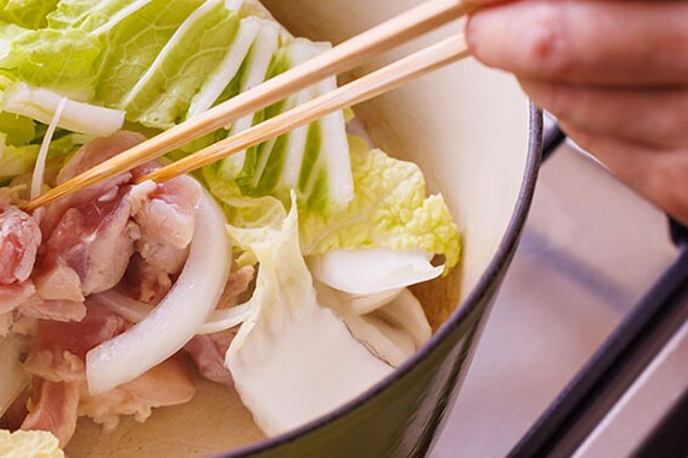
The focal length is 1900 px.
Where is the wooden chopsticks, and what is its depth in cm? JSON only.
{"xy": [273, 90], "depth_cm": 51.7}
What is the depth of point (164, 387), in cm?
59.8
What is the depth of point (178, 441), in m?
0.602
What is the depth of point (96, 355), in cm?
58.4
